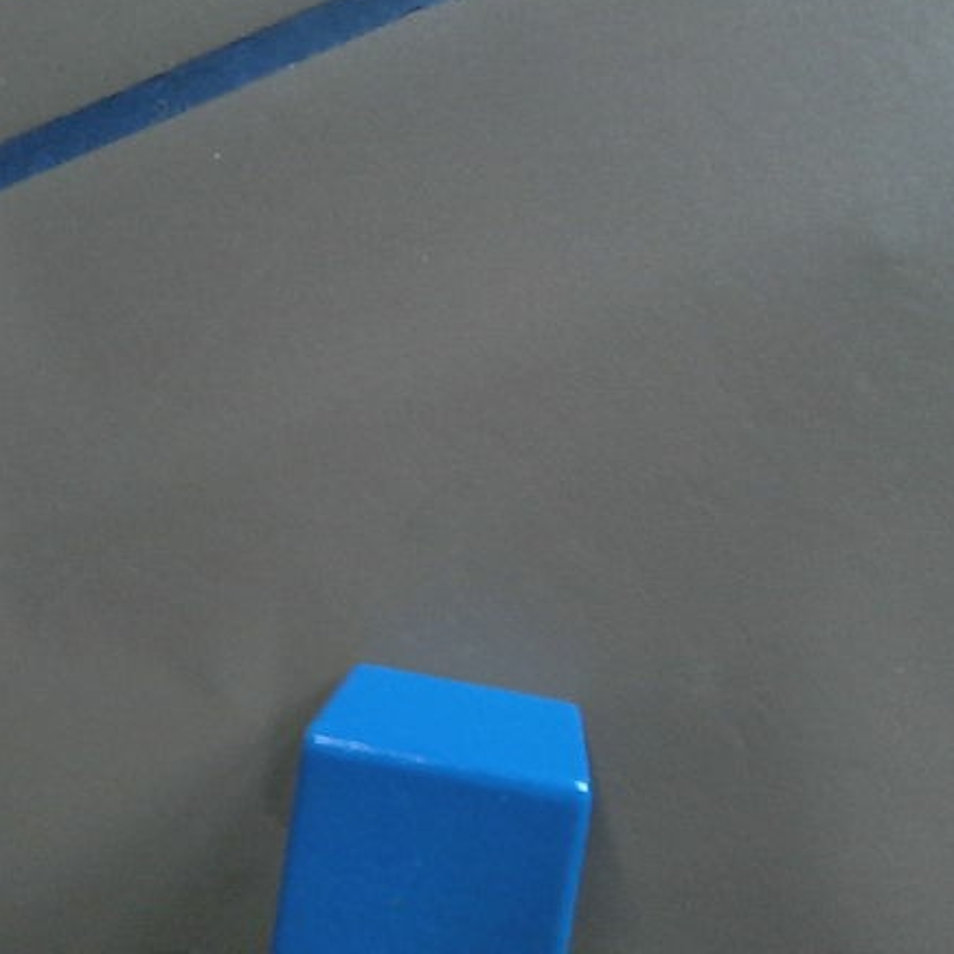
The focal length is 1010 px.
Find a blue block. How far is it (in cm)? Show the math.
Position in the image: (444, 799)
Endpoints: (297, 805), (583, 848)
Span in the image = sqrt((583 - 297)^2 + (848 - 805)^2) = 289 px
True span ≈ 5.0 cm
Depth = focal length * true span / span in the image = 1010 * 5.0 / 289 = 17.5 cm
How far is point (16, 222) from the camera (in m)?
0.232
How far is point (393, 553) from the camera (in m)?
0.224
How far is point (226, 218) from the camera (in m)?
0.227
